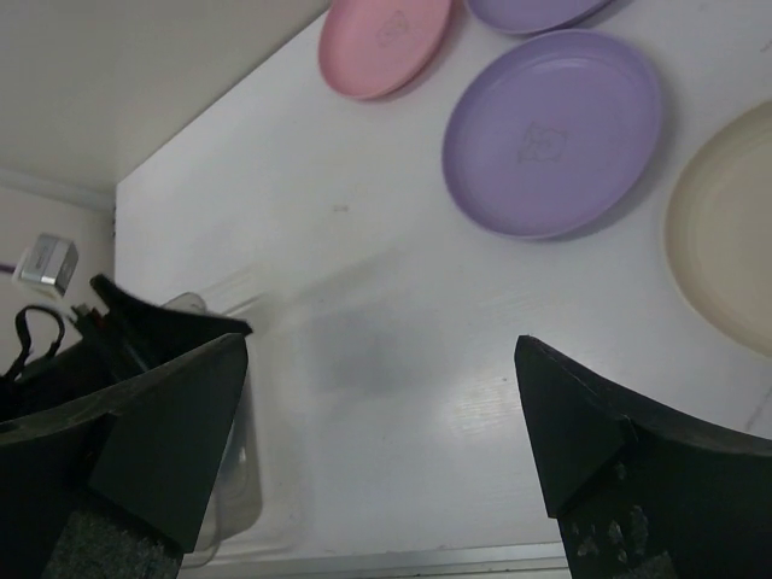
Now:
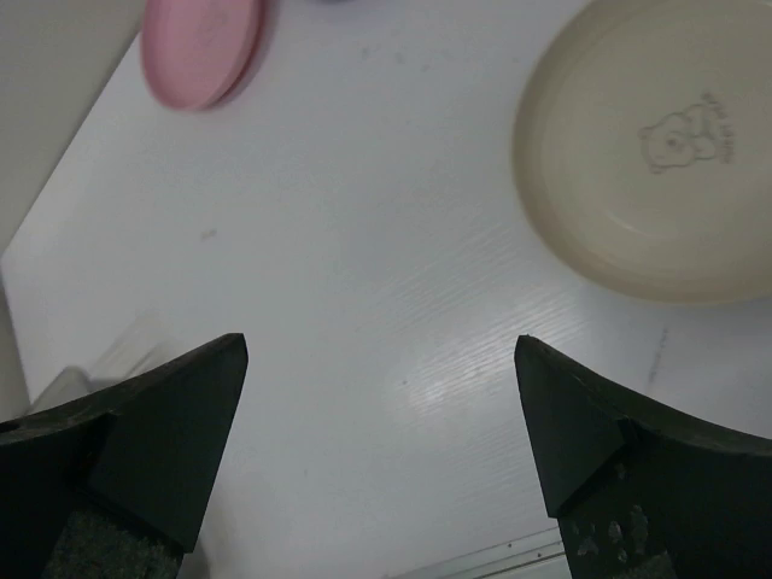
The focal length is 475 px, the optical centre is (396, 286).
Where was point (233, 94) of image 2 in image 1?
[398, 94]
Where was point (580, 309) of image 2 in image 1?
[692, 352]
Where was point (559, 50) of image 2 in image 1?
[729, 130]
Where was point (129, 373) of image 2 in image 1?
[226, 313]
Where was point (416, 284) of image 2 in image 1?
[539, 297]
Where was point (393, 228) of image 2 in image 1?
[528, 244]
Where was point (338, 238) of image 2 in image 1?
[472, 241]
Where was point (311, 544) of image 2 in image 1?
[373, 504]
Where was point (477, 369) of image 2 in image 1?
hidden
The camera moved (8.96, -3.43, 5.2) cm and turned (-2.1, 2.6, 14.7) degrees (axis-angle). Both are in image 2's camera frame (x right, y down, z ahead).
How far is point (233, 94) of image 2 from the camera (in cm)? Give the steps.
Same point in image 1: (398, 94)
Lens distortion: small
With the camera's turn undone = (398, 94) rotated by (2.1, -2.6, -14.7) degrees = (325, 82)
Disparity in x = 325 - 233 = 92 px
Pixels from centre = 325 - 396 = -71 px
Depth = (focal length × move right - pixels from centre × move ahead) / disparity = (475 × 8.96 - (-71) × 5.2) / 92 = (4256 - (-369.2)) / 92 = 4625.2 / 92 = 50.3 cm
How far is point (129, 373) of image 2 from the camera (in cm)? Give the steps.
Same point in image 1: (226, 313)
Lens distortion: small
With the camera's turn undone = (226, 313) rotated by (2.1, -2.6, -14.7) degrees = (213, 342)
Disparity in x = 213 - 129 = 84 px
Pixels from centre = 213 - 396 = -183 px
Depth = (focal length × move right - pixels from centre × move ahead) / disparity = (475 × 8.96 - (-183) × 5.2) / 84 = (4256 - (-951.6)) / 84 = 5207.6 / 84 = 62.0 cm
